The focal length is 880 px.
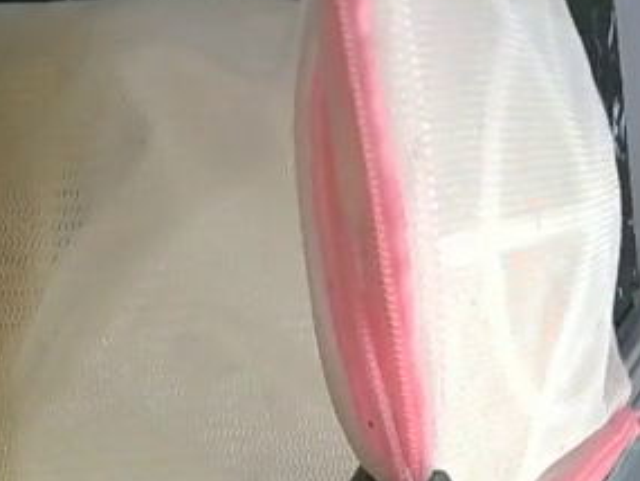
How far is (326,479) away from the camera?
0.499 ft

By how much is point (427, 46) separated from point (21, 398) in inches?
3.69

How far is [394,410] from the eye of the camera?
0.119 m

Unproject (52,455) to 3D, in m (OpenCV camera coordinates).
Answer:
(-0.048, 0.039, 0.159)

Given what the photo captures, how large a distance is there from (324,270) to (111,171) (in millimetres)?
57

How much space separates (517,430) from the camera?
0.531 feet

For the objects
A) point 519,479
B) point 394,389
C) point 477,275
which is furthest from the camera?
point 519,479

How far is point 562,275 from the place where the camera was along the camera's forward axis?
0.564 feet

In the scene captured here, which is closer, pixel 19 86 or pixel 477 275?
pixel 477 275

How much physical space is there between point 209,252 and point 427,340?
0.171ft

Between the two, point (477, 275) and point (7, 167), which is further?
point (7, 167)

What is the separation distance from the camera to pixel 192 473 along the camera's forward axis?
15.6 centimetres

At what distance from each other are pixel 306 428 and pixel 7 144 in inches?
2.97

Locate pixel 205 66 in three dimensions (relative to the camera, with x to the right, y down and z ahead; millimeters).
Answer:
(-20, -31, 167)

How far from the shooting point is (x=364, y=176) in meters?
0.119

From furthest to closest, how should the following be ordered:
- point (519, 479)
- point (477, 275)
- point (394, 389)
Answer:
point (519, 479) > point (477, 275) > point (394, 389)

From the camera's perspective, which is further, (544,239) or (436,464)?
(544,239)

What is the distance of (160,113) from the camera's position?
16.4 cm

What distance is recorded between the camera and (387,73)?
12.3 centimetres

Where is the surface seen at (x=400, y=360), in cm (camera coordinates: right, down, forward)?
(1.1, 1.6, 11.8)

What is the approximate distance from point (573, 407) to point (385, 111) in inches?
3.54

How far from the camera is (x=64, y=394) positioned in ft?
0.524

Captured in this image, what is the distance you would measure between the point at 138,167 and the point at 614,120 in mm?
419
